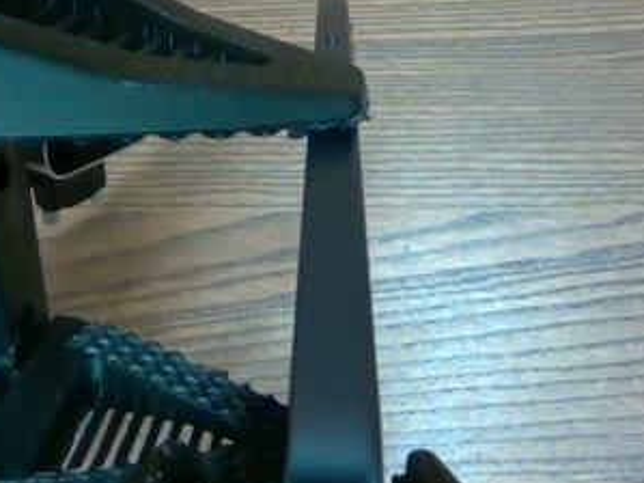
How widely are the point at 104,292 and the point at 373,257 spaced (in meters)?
0.128

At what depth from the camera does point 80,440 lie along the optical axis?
152 millimetres

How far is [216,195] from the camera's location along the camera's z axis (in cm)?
34.1

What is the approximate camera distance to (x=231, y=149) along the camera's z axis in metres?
0.348

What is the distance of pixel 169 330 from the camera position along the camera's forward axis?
32.4 cm

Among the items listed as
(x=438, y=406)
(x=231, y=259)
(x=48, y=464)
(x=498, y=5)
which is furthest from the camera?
(x=498, y=5)

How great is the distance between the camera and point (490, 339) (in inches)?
12.49

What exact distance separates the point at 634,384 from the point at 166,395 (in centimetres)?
23.1

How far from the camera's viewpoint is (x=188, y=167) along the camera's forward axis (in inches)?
13.61

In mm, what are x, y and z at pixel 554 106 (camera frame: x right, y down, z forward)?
(115, -67, 346)

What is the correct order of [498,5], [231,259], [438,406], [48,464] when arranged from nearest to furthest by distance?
[48,464]
[438,406]
[231,259]
[498,5]

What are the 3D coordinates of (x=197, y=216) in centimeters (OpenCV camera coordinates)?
(-6.1, -1.2, 33.9)

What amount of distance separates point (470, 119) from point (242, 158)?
4.51 inches

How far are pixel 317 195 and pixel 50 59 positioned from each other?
0.038m

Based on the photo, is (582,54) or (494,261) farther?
(582,54)

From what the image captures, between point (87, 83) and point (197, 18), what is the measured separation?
0.099 ft

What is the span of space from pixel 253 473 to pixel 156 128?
0.077 meters

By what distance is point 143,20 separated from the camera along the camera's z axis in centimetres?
11.3

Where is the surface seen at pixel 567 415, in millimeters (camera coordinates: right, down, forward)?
(107, 75, 307)

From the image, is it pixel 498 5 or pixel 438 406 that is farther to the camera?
pixel 498 5

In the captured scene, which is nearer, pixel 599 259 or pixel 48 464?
pixel 48 464

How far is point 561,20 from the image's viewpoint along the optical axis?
0.359 meters

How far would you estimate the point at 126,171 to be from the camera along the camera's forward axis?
0.346 m
